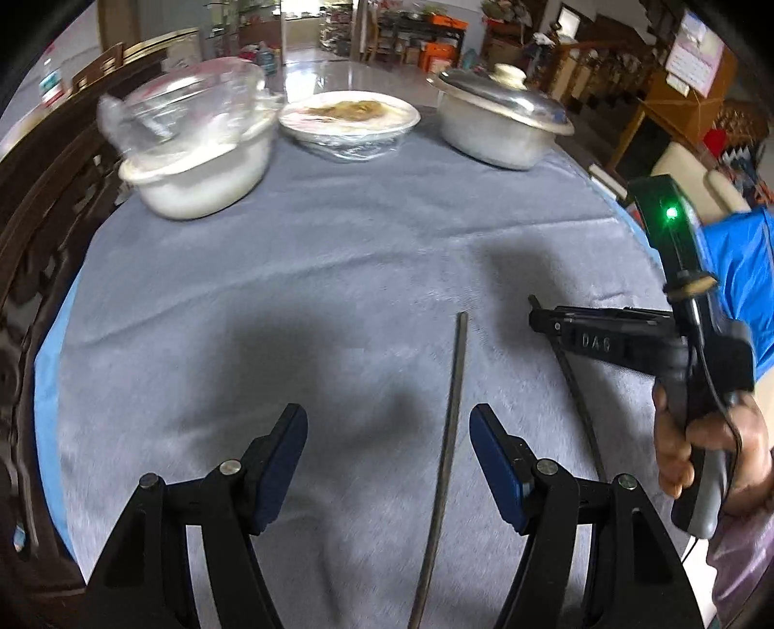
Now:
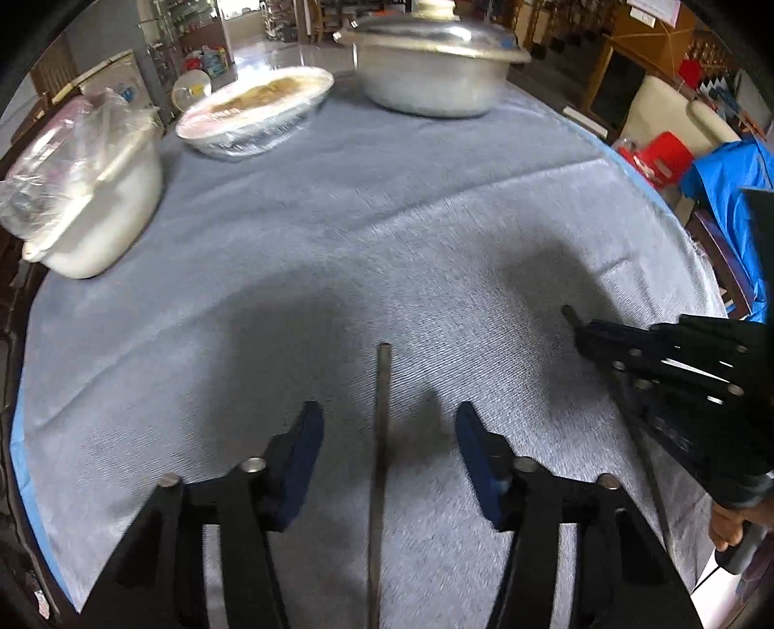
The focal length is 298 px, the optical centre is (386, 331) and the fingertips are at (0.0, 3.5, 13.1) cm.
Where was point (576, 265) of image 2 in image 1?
[583, 291]
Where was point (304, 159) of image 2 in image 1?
[396, 175]
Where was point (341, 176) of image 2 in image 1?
[427, 196]
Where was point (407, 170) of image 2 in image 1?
[474, 202]
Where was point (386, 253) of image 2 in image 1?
[461, 257]
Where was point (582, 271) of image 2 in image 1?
[587, 296]
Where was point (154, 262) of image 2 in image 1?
[260, 221]
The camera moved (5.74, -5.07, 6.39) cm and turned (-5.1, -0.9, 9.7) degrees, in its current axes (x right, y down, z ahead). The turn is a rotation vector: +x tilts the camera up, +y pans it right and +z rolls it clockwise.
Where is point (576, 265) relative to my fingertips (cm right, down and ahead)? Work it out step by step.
Same point in image 1: (583, 291)
Lens distortion: too large to triangulate
Depth ≈ 18.6 cm
Right of the camera ≈ 14.2 cm
Down from the camera ≈ -5.0 cm
Offset = (right, down, depth) − fingertips = (14.2, -5.0, 18.6) − (0.0, 3.5, 13.1) = (14.2, -8.5, 5.5) cm
Between the fingers? no
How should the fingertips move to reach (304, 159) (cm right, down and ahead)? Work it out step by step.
Same point in image 1: (396, 175)
Lens distortion: too large to triangulate
Depth ≈ 22.5 cm
Right of the camera ≈ -7.3 cm
Down from the camera ≈ -15.3 cm
Offset = (right, down, depth) − fingertips = (-7.3, -15.3, 22.5) − (0.0, 3.5, 13.1) = (-7.3, -18.8, 9.4) cm
Between the fingers? no
